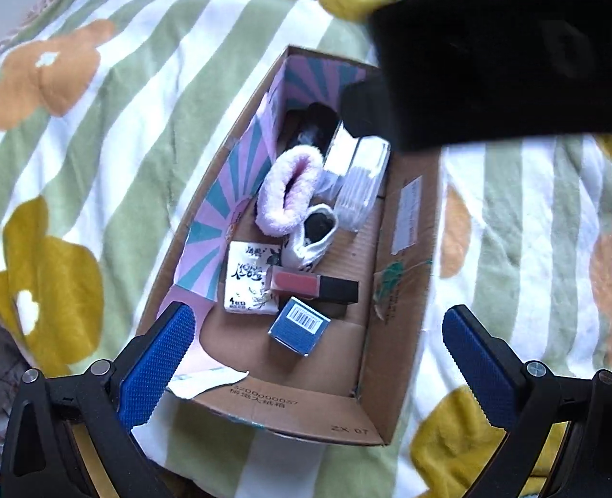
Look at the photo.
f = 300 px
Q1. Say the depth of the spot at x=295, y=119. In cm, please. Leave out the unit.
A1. 32.8

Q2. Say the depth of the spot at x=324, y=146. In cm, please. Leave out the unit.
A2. 30.1

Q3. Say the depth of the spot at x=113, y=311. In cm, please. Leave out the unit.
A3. 24.6

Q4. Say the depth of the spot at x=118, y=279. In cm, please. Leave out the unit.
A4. 25.4

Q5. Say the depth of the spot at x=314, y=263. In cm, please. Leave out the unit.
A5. 27.0

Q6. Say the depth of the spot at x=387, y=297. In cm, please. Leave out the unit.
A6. 25.0

